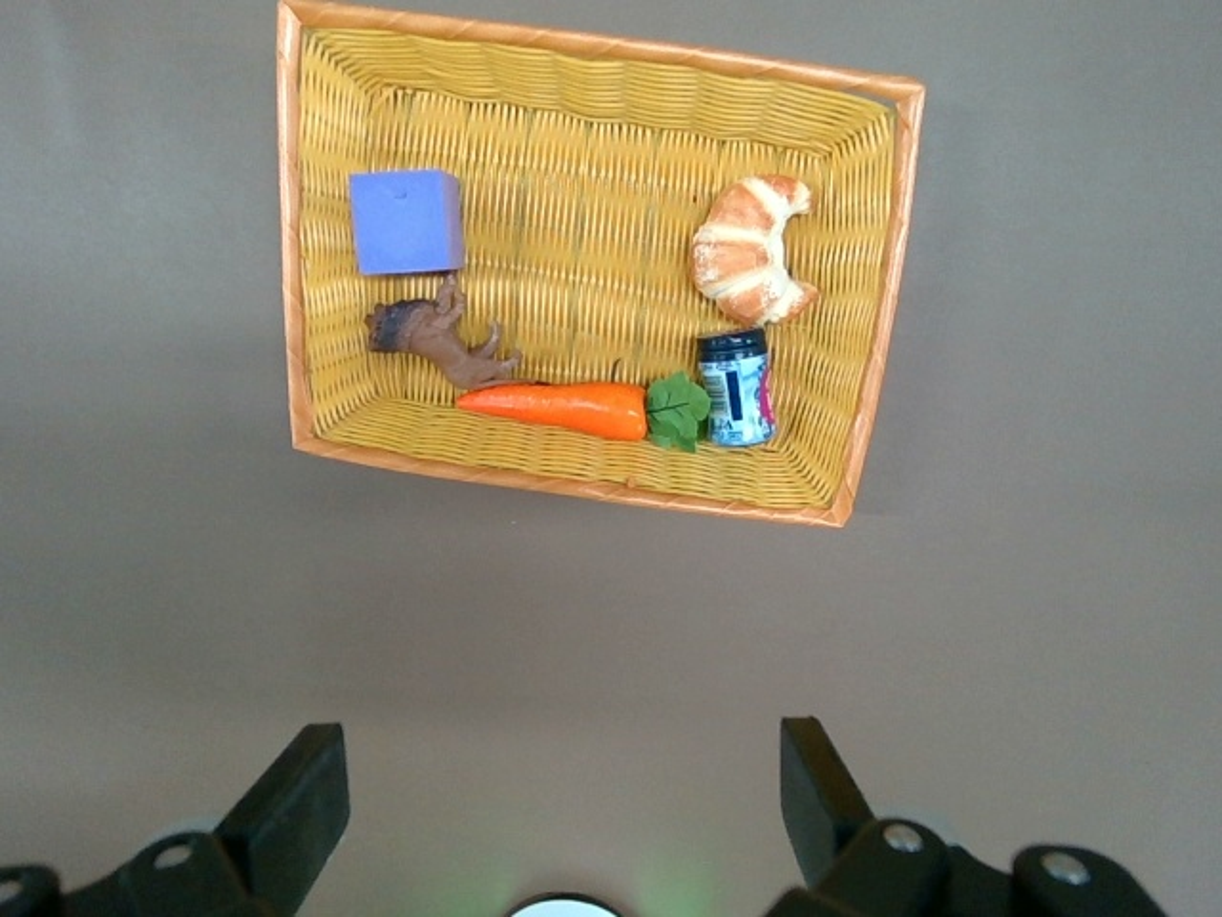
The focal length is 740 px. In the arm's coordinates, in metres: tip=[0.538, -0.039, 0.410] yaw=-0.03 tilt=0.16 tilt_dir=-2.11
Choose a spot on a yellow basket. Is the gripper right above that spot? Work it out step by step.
Yellow basket: at (592, 148)
Where the gripper would land: (635, 411)
Error right in the image ≈ -0.030 m
Error up in the image ≈ 0.181 m
Image right, in the arm's axes = (cos(yaw), sin(yaw)) = (cos(-0.03), sin(-0.03)) = (1.000, -0.030)
Image up, in the arm's axes = (-sin(yaw), cos(yaw)) = (0.030, 1.000)
Move = error right × image right + error up × image up = -0.030 × (1.000, -0.030) + 0.181 × (0.030, 1.000) = (-0.025, 0.182) m
Target = tip + move = (0.538, -0.039) + (-0.025, 0.182) = (0.513, 0.143) m
Length of the move = √((-0.025)² + 0.182²) = 0.184 m
Lined up (within 0.02 m)? 0.184 ≥ 0.02, so no
